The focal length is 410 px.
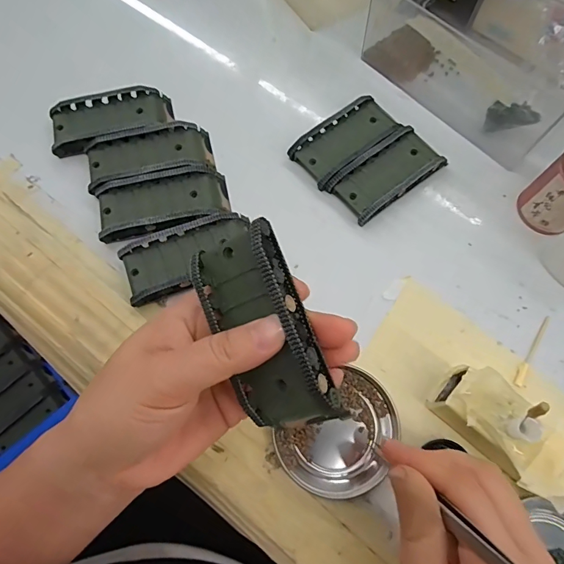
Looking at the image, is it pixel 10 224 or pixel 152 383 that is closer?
pixel 152 383

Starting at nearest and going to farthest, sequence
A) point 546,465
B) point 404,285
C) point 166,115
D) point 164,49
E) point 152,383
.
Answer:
point 152,383, point 546,465, point 404,285, point 166,115, point 164,49

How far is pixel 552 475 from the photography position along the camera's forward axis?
0.227 metres

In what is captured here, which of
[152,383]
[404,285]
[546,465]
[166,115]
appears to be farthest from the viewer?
[166,115]

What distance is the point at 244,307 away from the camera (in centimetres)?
19.0

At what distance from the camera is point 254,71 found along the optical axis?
1.203ft

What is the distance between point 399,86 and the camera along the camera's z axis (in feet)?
1.213

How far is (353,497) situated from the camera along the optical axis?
0.251 metres

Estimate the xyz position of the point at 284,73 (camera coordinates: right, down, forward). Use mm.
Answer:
(3, -190, 370)

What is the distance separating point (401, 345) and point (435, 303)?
0.042 m

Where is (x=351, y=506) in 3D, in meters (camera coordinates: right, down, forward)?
(0.043, 0.139, 0.250)

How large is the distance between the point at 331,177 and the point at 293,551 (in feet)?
0.837

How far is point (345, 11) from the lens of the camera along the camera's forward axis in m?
0.397

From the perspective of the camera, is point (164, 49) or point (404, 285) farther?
point (164, 49)

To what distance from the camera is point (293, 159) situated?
33.3cm

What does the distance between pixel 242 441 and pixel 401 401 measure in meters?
0.108

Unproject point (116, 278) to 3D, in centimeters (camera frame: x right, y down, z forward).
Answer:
(-11.8, -0.2, 29.1)

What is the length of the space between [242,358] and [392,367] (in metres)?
0.142

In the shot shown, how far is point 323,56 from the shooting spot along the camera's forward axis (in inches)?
15.04

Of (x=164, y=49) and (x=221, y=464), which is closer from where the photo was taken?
(x=221, y=464)

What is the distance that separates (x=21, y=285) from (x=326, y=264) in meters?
0.222

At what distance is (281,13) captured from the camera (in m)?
0.398

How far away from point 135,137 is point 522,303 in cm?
32.5
